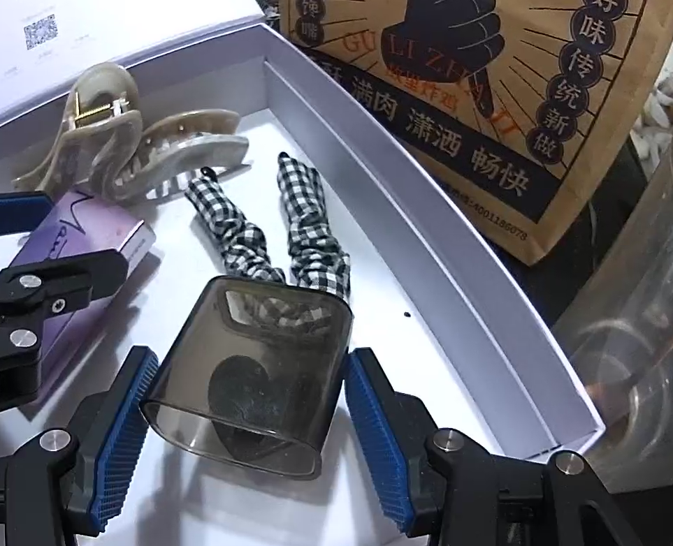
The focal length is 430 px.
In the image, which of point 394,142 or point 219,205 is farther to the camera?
point 219,205

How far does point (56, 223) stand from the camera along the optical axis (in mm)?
152

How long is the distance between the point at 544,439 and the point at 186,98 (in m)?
0.215

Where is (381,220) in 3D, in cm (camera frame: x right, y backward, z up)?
(1.8, -16.7, 2.0)

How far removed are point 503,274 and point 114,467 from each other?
0.107m

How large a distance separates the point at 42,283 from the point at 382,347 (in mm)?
119

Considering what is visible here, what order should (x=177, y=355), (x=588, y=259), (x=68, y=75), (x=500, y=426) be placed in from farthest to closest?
(x=588, y=259), (x=68, y=75), (x=500, y=426), (x=177, y=355)

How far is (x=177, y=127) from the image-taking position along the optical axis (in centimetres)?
18.8

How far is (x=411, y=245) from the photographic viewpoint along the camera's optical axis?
15.5 cm

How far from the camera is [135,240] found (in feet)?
0.514

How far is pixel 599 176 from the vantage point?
13.4cm

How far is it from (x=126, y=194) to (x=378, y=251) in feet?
0.390

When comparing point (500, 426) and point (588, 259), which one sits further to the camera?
point (588, 259)

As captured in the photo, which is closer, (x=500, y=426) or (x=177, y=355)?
(x=177, y=355)

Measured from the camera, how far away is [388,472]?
81mm

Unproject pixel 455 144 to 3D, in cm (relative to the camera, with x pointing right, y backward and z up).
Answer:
(5.0, -16.6, 5.1)

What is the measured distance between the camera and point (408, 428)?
0.088 metres

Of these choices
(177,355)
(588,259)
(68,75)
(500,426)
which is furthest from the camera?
(588,259)

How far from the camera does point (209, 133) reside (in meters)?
0.199

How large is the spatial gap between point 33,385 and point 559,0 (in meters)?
0.182

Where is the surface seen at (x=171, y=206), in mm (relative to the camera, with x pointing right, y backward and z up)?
(-78, -192, 31)

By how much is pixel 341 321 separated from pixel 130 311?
0.335 feet

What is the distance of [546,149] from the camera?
0.140 metres
